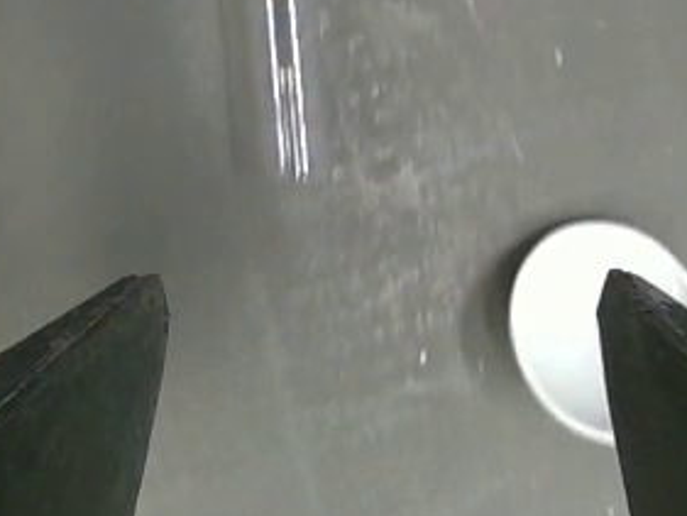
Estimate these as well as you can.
what is distance of the spot at 416,368 to the camera
a. 32.1 centimeters
b. 22.7 centimeters
c. 45.4 centimeters
Answer: b
What depth would a depth sensor at the camera report for the spot at 590,487?
a. 7.0 centimeters
b. 13.3 centimeters
c. 3.7 centimeters
d. 25.2 centimeters
Answer: d
What distance is the spot at 512,15 from the camera at?
a. 10.8 centimeters
b. 15.4 centimeters
c. 21.9 centimeters
Answer: c
Which one is closer to the lens, the spot at 563,284 or the spot at 103,150, in this image?
a. the spot at 563,284
b. the spot at 103,150
Answer: b
Tell me the distance from the camera to the spot at 507,40.
a. 4.9 centimeters
b. 10.4 centimeters
c. 22.0 centimeters
Answer: c
